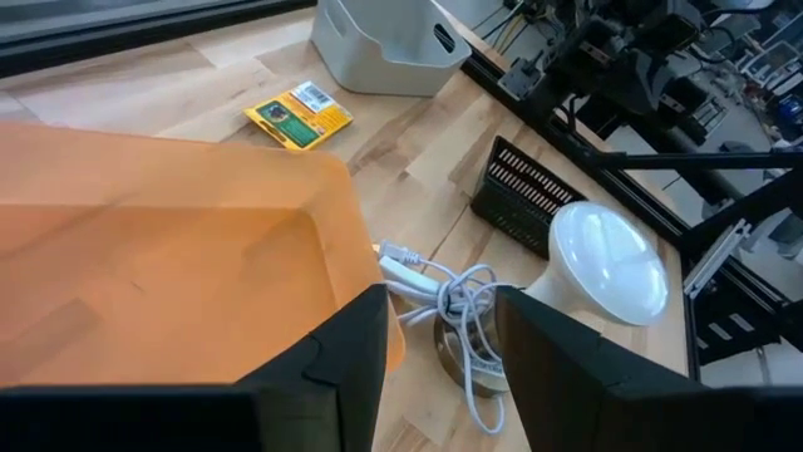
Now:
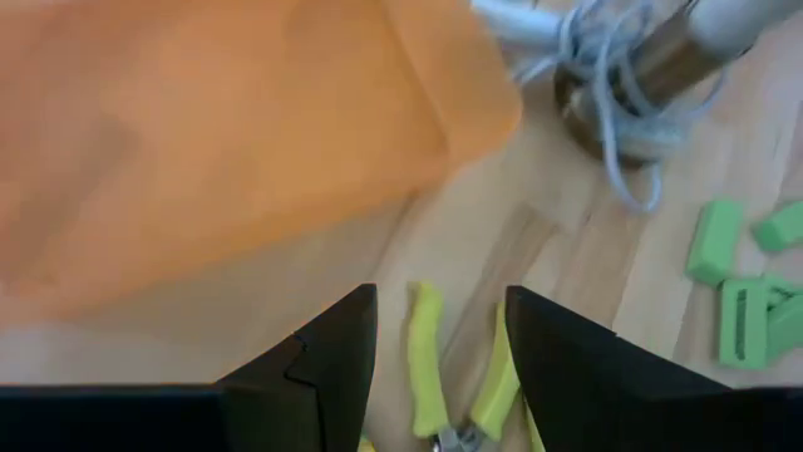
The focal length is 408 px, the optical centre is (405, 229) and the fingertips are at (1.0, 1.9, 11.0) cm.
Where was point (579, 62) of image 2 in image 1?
[449, 315]
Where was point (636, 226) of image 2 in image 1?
[488, 445]
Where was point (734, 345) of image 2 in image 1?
out of view
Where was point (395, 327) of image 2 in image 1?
out of view
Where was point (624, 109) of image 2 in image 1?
[476, 353]
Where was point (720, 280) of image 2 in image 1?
out of view
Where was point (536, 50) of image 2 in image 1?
[423, 302]
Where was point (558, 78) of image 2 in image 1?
[437, 323]
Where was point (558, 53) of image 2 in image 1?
[437, 307]
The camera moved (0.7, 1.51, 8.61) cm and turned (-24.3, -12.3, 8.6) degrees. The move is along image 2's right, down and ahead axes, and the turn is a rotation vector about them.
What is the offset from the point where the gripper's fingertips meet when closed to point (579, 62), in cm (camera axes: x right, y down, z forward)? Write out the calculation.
Same point in image 1: (449, 315)
Lens distortion: small
Corrected for the turn = (449, 315) rotated by (24.3, 12.3, -8.6) degrees = (542, 124)
Disparity in y = 124 - 62 = 62 px
Pixels from centre = 124 - 229 = -105 px
Depth = (focal length · move down - pixels from centre · move ahead) / disparity = (408 · 1.51 - (-105) · 8.61) / 62 = (616.08 - (-904.05)) / 62 = 1520.13 / 62 = 24.5 cm
Right of the camera ≈ 10.6 cm
Down from the camera ≈ -10.2 cm
Offset = (right, down, depth) - fingertips = (10.6, -10.2, 24.5) - (1.0, 1.9, 11.0) = (9.6, -12.1, 13.5) cm
Is that point where the fingertips would close? no
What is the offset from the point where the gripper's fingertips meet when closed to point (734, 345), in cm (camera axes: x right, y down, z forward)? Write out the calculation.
Same point in image 1: out of view, so can't triangulate
Depth by eye ≈ 24.2 cm
Right of the camera ≈ 19.9 cm
Down from the camera ≈ 7.0 cm
Offset = (right, down, depth) - fingertips = (19.9, 7.0, 24.2) - (1.0, 1.9, 11.0) = (18.9, 5.1, 13.2) cm
Is that point where the fingertips would close? no
